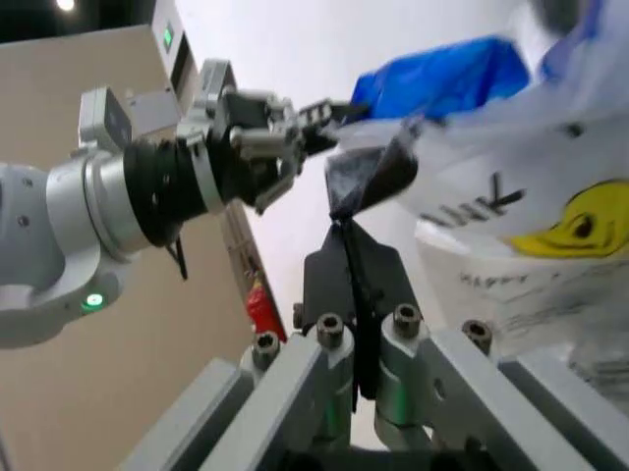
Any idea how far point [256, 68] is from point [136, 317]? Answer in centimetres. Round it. Around 150 cm, point to point.
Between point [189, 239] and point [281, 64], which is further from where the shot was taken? Point [189, 239] is farther.
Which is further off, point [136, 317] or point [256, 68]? point [136, 317]
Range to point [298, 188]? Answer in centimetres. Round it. That's 71 cm.
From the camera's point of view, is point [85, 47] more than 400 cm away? No
